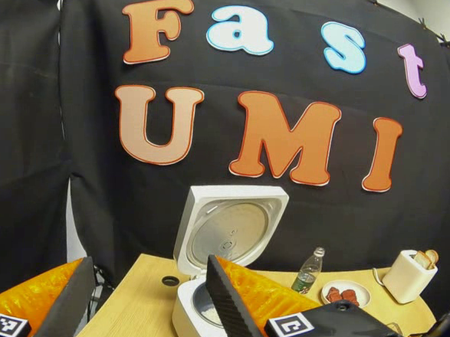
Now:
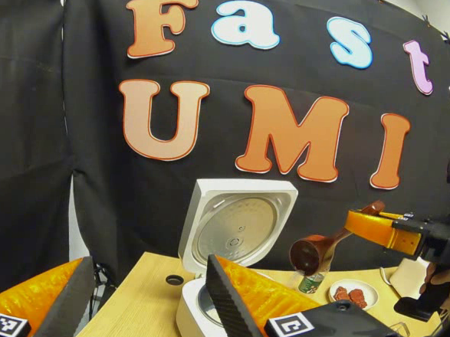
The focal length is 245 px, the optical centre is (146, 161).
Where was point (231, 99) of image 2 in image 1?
[225, 104]
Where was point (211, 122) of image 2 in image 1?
[205, 128]
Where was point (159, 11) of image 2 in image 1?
[155, 17]
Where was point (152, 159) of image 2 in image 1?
[147, 164]
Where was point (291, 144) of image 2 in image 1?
[284, 149]
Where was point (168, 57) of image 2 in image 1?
[163, 63]
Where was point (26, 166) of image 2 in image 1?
[25, 171]
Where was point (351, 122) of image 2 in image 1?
[343, 126]
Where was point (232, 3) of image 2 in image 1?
[227, 8]
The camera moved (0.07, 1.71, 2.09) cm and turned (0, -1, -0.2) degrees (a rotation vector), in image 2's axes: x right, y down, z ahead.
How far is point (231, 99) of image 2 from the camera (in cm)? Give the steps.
In image 1: (225, 104)
Lens distortion: too large to triangulate
Estimated depth ≈ 74.0 cm
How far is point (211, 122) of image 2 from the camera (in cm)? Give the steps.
In image 1: (205, 128)
Lens distortion: too large to triangulate
Estimated depth ≈ 77.7 cm
